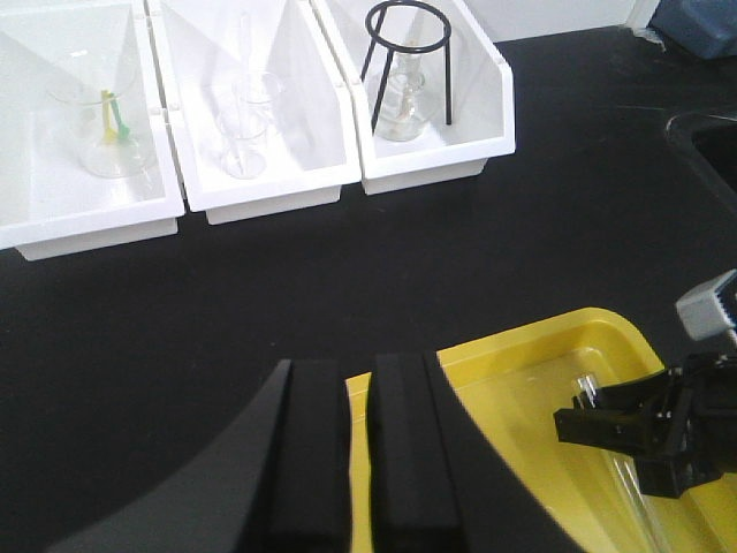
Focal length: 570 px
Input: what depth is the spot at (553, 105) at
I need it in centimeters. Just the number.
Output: 68.1
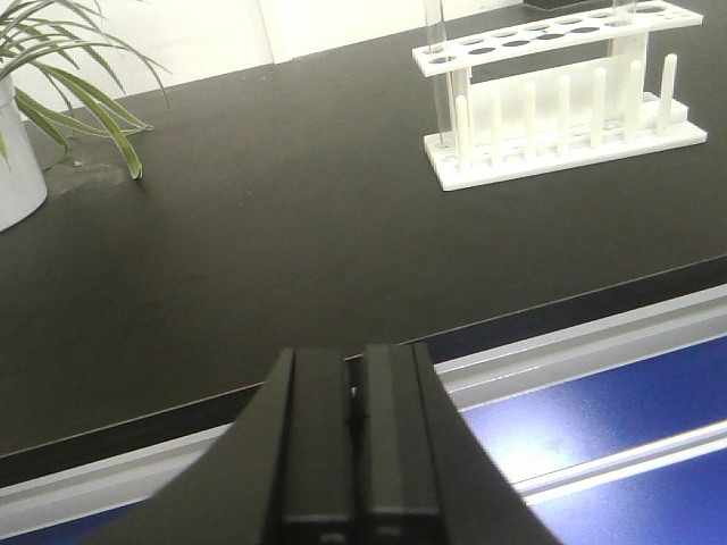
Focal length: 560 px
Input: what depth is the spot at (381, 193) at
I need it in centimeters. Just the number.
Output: 48.8
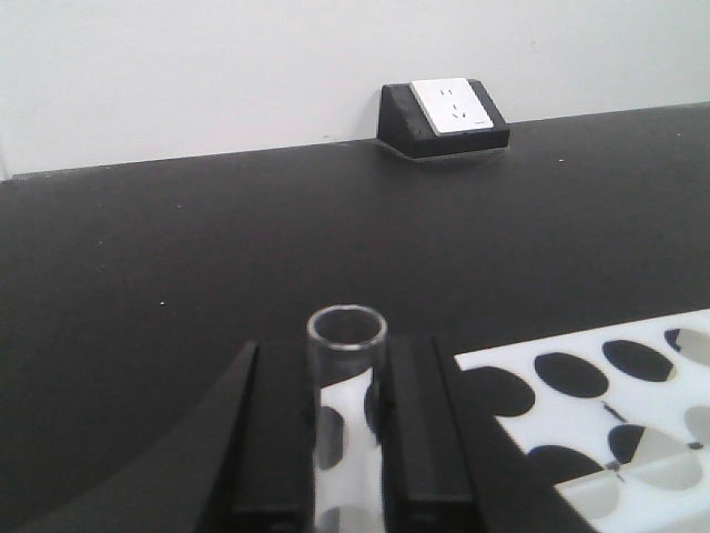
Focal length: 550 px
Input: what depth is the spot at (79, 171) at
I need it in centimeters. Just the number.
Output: 56.3
